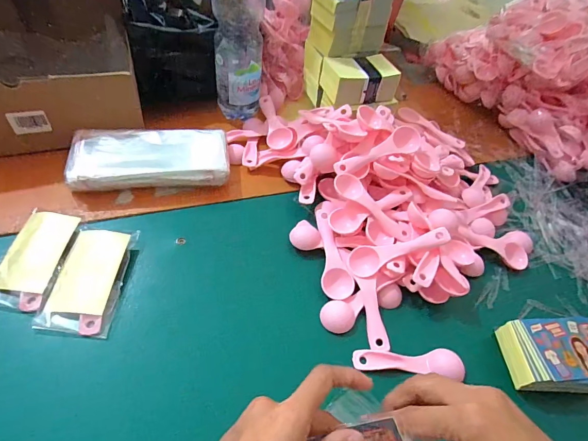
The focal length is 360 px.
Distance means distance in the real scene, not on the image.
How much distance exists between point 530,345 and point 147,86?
0.56m

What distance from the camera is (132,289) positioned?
369 millimetres

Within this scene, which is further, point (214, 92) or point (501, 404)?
point (214, 92)

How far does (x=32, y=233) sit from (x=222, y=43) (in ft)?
1.06

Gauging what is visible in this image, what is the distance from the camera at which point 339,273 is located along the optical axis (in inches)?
15.97

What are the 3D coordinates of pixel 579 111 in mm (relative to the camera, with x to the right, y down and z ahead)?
(439, -169, 561)

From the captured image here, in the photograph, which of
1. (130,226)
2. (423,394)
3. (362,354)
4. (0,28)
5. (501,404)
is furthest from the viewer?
(0,28)

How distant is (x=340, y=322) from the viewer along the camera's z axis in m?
0.38

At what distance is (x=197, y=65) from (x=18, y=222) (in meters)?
0.31

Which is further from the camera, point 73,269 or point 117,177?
point 117,177

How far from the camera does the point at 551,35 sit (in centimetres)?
52.8

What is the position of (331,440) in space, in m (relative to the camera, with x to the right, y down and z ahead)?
(0.023, 0.137, 0.223)

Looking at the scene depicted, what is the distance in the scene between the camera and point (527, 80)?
1.843ft

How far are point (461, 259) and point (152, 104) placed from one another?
46.6 centimetres

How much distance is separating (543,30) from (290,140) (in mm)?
408

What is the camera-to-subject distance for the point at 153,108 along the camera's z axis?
52.4 cm

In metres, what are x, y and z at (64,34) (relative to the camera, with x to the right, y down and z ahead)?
(-0.369, -0.298, 0.567)

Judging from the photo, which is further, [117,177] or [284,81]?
[284,81]

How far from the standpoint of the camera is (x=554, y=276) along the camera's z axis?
464 millimetres

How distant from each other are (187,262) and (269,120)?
0.791 feet

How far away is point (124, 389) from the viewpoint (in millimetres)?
331

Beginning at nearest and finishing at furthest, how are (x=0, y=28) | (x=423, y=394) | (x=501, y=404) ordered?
(x=501, y=404) → (x=423, y=394) → (x=0, y=28)

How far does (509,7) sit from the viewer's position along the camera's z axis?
1.917 ft
